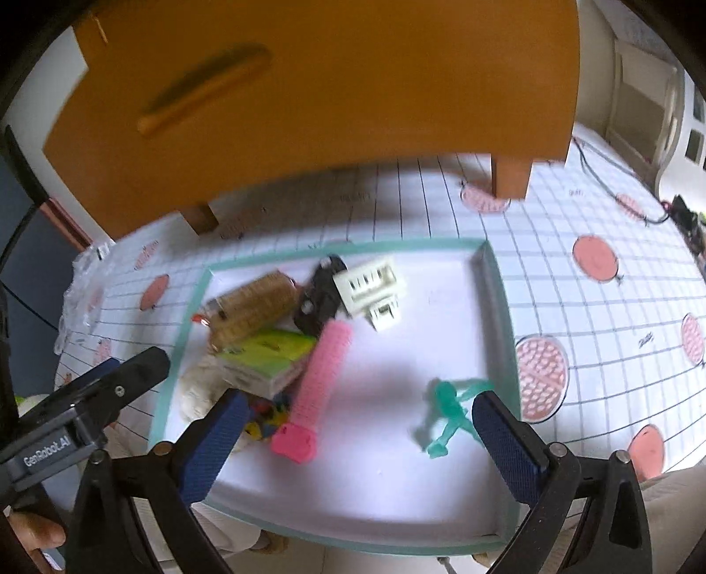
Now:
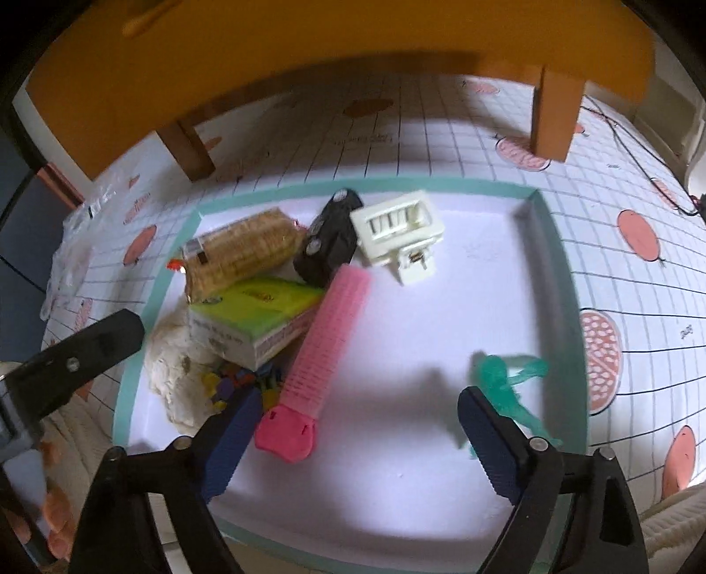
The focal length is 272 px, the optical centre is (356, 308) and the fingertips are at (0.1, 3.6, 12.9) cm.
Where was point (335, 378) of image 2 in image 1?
[328, 402]
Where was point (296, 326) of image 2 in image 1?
[298, 367]
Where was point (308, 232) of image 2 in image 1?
[303, 292]
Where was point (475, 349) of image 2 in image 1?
[433, 377]
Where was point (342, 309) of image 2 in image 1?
[331, 352]
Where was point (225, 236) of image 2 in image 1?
[238, 296]
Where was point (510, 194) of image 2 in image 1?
[465, 247]
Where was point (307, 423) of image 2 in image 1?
[310, 435]
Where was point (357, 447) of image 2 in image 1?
[346, 452]
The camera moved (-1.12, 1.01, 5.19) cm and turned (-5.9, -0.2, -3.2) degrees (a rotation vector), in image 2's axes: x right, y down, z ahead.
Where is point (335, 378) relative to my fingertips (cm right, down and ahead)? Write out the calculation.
In image 1: (328, 402)
Lens distortion: small
With the camera's turn undone = (328, 402) rotated by (5.9, 0.2, 3.2) degrees = (325, 370)
Disparity in x = 325 - 335 = -10 px
Pixels from centre = 325 - 356 = -31 px
Depth = (focal length * move right - pixels from centre * move ahead) / disparity = (272 * (-1.12) - (-31) * 5.19) / (-10) = (-304.64 - (-160.89)) / (-10) = -143.75 / (-10) = 14.4 cm
Right of the camera = (x - centre x) * depth / focal length = (335 - 356) * 14.4 / 272 = -1.1 cm
Down from the camera = (y - centre y) * depth / focal length = (378 - 308) * 14.4 / 272 = 3.7 cm
From the fingertips = (right, down, depth) - fingertips = (-1.1, 3.7, 14.4) - (0.1, 3.6, 12.9) = (-1.2, 0.1, 1.5) cm
Would closing now pinch that exact spot? maybe
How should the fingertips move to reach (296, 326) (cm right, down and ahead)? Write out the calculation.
In image 1: (298, 367)
Lens distortion: small
With the camera's turn undone = (298, 367) rotated by (5.9, 0.2, 3.2) degrees = (298, 335)
Disparity in y = 335 - 326 = 9 px, too small to triangulate
Estimated depth ~ 13.0 cm
Right of the camera = (x - centre x) * depth / focal length = (296 - 356) * 13.0 / 272 = -2.9 cm
Down from the camera = (y - centre y) * depth / focal length = (326 - 308) * 13.0 / 272 = 0.9 cm
From the fingertips = (right, down, depth) - fingertips = (-2.9, 0.9, 13.0) - (0.1, 3.6, 12.9) = (-3.0, -2.7, 0.1) cm
Would closing now pinch that exact spot? no
